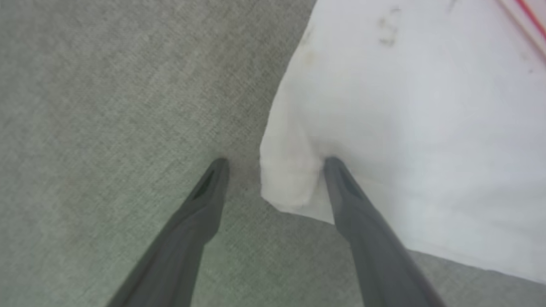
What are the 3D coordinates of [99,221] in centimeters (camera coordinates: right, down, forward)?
(-7.7, 3.0, 11.1)

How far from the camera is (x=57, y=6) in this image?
3.94 inches

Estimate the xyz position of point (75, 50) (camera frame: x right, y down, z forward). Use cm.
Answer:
(-8.2, -4.3, 10.1)

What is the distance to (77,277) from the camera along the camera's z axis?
0.384 feet

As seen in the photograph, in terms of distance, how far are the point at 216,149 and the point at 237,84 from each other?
27 millimetres

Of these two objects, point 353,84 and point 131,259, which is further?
point 131,259

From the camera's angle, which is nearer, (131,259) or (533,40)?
(533,40)

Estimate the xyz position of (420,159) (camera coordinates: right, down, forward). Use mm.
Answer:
(58, 2, 92)

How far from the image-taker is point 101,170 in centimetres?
10.7

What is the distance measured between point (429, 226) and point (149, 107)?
12.4 centimetres

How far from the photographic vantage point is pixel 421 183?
0.094m

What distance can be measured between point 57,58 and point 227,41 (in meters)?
0.075

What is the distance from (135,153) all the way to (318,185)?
0.077 meters

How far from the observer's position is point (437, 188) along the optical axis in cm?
9.4

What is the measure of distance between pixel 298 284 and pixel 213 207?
0.054 m

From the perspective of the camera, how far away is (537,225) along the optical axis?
9.4 centimetres

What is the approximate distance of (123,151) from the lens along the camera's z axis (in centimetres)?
10.4

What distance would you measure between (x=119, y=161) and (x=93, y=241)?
0.135 ft

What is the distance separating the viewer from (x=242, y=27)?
9.2 cm

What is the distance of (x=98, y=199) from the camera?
109 millimetres
